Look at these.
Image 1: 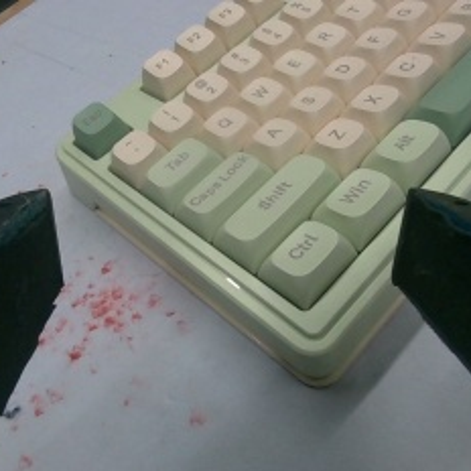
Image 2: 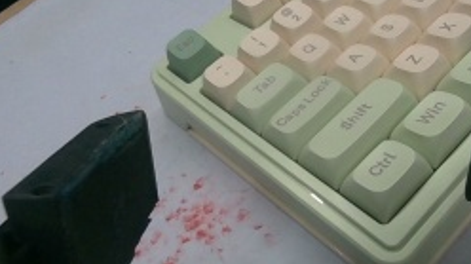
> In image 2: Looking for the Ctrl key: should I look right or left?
right
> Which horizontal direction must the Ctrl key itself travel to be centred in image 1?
left
